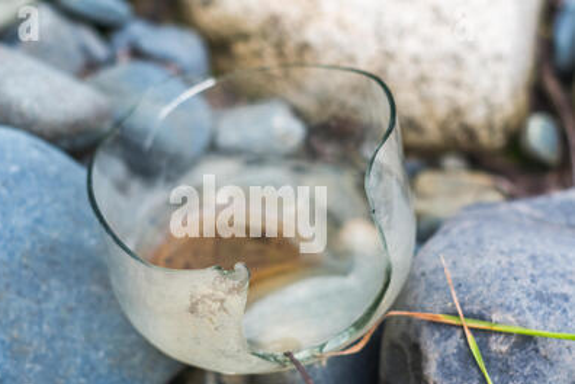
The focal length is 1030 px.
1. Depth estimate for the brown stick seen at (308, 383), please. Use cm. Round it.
27
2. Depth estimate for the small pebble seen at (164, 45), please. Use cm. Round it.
41
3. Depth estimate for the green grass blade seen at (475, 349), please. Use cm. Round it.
26
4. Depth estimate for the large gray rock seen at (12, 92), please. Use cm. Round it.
34
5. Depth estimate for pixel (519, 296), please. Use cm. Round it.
27
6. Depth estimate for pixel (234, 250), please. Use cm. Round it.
31
